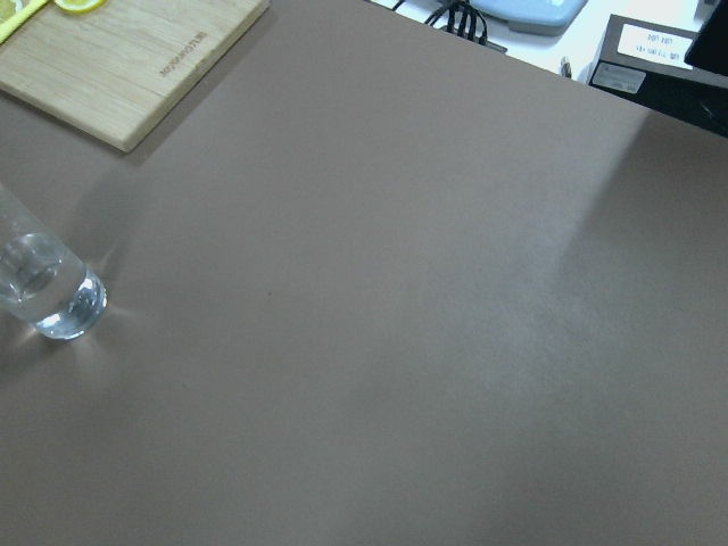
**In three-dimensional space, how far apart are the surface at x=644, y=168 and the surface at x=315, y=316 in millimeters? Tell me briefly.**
I get 318mm.

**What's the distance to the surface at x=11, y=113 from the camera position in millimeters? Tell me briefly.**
About 535mm.

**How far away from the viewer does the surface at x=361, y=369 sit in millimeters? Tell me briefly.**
Its depth is about 397mm.

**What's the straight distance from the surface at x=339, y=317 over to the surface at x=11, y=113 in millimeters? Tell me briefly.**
About 412mm, straight-line.

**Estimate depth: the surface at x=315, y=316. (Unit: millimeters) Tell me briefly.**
Around 418mm.

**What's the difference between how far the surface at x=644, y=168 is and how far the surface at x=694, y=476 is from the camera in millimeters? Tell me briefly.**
113mm.

